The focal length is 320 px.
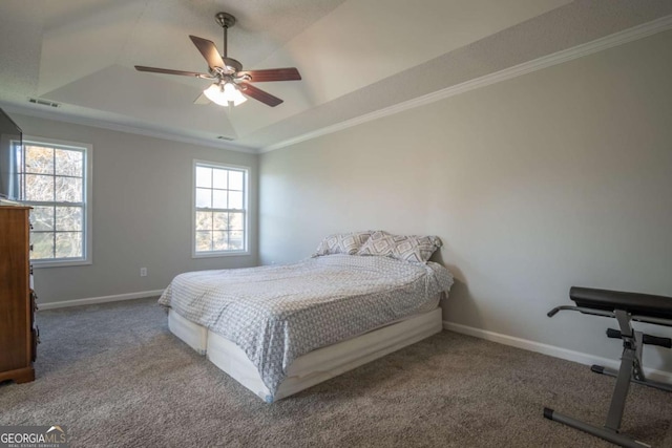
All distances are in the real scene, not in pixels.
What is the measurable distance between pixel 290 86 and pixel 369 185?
1.49m

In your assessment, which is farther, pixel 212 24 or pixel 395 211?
pixel 395 211

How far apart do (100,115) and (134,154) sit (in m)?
0.67

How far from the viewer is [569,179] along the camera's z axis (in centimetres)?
262

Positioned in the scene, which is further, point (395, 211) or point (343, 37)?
point (395, 211)

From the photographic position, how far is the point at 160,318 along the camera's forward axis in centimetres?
368

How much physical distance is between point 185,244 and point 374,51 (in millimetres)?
3993

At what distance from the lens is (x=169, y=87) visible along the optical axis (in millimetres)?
3996

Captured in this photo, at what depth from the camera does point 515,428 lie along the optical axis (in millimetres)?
1749

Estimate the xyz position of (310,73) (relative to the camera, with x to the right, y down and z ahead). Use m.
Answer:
(-0.27, -1.55, 3.33)

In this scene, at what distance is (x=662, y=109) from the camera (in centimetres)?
224

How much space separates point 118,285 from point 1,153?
236 cm

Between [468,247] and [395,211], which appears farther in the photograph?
[395,211]

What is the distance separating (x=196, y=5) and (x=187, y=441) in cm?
297

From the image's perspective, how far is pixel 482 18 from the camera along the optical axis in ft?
7.47

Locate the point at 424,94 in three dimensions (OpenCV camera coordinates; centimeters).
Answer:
(95, -138, 345)

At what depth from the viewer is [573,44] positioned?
8.15 feet

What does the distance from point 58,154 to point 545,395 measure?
5.66m

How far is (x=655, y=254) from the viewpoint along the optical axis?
7.42 feet

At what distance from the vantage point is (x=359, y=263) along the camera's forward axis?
139 inches

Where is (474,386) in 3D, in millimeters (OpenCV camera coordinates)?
(937, 1104, 2188)
